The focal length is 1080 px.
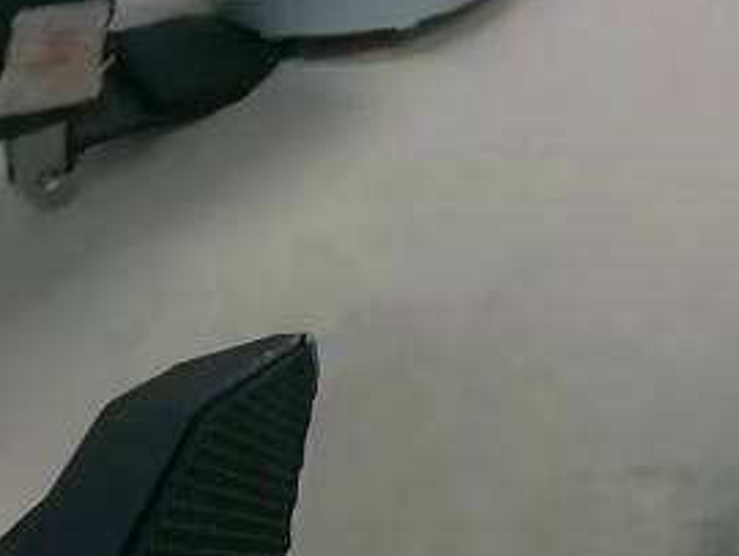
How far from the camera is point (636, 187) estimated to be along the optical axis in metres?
0.218

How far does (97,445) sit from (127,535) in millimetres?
11

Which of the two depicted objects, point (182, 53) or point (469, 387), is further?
point (182, 53)

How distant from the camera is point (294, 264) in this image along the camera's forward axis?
0.229 metres

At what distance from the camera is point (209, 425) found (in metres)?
0.080

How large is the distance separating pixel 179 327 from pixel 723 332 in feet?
0.349

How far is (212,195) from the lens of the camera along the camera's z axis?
255 millimetres

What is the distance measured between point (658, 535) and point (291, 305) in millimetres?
89

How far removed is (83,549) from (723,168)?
0.575 feet

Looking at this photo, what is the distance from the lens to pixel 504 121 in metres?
0.246

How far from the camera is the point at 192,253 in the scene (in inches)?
9.47

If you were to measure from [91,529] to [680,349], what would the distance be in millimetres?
137

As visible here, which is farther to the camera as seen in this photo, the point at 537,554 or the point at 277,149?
the point at 277,149

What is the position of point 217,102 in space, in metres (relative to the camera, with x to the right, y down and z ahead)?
(-0.035, -0.042, 0.268)

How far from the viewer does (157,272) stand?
239 millimetres

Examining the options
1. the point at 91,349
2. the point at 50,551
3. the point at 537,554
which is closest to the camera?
the point at 50,551

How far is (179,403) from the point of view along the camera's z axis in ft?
0.270

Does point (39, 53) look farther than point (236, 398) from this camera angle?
Yes

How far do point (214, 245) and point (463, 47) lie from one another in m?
0.082

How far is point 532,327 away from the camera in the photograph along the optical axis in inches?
7.86

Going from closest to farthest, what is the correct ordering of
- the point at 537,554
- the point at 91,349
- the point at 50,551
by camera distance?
the point at 50,551, the point at 537,554, the point at 91,349

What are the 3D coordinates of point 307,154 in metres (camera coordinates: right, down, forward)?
(-0.014, -0.029, 0.257)

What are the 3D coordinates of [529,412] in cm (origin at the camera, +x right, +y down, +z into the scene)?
(2.8, 2.3, 18.7)
